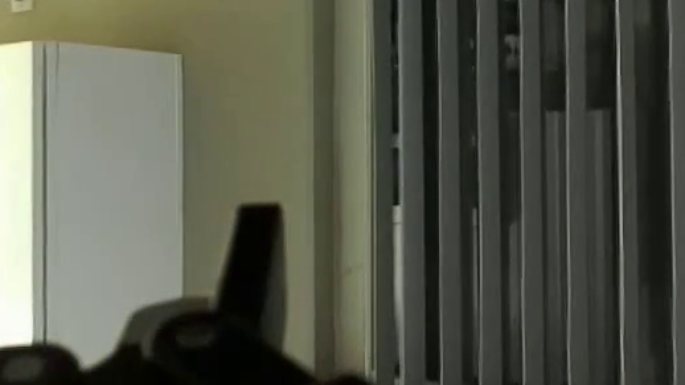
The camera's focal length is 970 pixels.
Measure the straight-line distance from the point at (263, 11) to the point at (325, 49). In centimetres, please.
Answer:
18.4 cm
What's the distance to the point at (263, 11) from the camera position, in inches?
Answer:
81.1 in
